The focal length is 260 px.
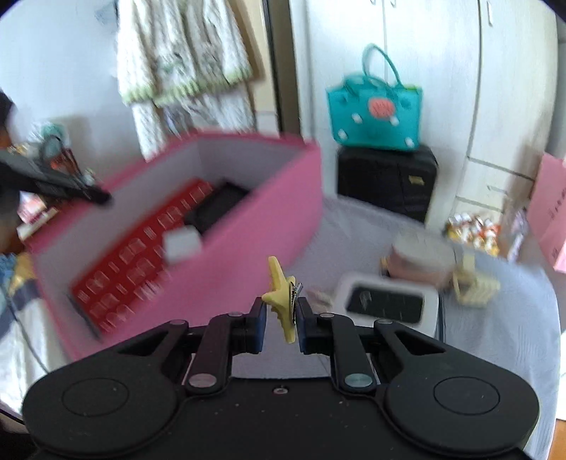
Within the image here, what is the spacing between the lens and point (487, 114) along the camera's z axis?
0.649 metres

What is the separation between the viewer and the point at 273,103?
1.151 m

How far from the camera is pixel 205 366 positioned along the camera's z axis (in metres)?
0.062

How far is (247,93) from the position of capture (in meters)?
1.142

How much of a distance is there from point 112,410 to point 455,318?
0.893 ft

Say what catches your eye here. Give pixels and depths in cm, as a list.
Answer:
- cream comb [474,281]: 20.1 cm
- yellow star hair clip [281,294]: 13.6 cm
- pink box [255,255]: 21.3 cm
- white pocket router [386,306]: 20.9 cm
- pink round case [421,260]: 22.0 cm

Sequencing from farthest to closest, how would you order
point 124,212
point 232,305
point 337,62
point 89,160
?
point 89,160 → point 337,62 → point 124,212 → point 232,305

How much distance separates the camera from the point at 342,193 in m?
0.920

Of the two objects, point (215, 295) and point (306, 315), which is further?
point (215, 295)

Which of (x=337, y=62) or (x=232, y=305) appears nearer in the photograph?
(x=232, y=305)

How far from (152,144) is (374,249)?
38.99 inches

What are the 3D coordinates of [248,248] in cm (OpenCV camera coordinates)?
(-2.4, 0.3, 20.2)

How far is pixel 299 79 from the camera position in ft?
3.010

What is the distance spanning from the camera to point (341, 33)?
71.3 cm

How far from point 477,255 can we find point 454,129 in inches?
31.07

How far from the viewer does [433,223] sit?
1.068 metres

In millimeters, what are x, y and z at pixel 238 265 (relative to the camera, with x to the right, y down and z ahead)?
(-31, 16, 196)

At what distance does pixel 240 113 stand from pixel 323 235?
1.101 meters
